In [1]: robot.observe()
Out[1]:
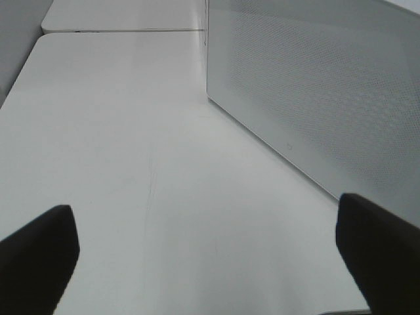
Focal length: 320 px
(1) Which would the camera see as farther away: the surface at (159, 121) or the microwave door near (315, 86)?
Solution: the surface at (159, 121)
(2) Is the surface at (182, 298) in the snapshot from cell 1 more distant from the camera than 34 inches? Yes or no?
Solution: no
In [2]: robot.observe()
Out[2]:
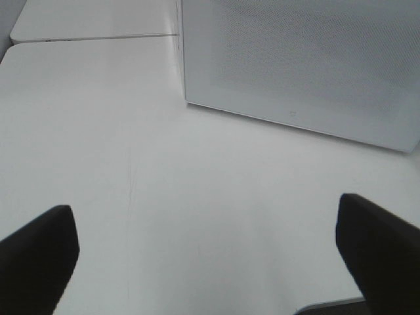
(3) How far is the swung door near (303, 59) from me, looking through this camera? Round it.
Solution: 16 inches
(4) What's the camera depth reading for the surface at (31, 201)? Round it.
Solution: 17 inches
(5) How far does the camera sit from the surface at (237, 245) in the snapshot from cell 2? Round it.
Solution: 15 inches
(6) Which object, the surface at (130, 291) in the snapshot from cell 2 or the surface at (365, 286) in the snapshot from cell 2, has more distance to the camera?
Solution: the surface at (130, 291) in the snapshot from cell 2
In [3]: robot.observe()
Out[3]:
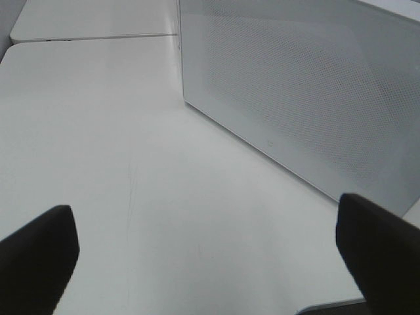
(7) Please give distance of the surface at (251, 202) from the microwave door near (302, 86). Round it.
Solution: 6 inches
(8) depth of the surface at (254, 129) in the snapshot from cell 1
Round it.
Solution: 19 inches
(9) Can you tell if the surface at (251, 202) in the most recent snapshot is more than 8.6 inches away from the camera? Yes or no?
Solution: yes
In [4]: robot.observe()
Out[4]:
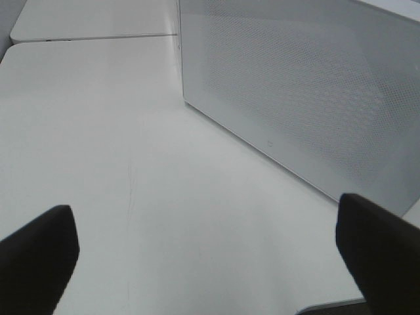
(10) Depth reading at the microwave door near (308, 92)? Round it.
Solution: 14 inches
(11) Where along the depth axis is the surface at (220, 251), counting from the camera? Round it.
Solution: 15 inches
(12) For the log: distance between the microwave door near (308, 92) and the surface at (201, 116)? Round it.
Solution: 9 inches
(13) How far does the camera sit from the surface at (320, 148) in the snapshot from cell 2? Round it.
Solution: 19 inches
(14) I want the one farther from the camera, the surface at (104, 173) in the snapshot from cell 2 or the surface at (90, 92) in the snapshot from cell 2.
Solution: the surface at (90, 92) in the snapshot from cell 2
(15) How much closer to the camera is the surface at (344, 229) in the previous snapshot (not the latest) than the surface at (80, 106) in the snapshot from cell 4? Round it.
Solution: 17 inches
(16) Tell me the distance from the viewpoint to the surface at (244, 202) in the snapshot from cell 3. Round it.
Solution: 17 inches
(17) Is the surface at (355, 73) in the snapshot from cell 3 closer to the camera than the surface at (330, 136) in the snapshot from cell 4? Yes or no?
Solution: yes
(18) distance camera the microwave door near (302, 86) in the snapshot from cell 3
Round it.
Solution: 14 inches
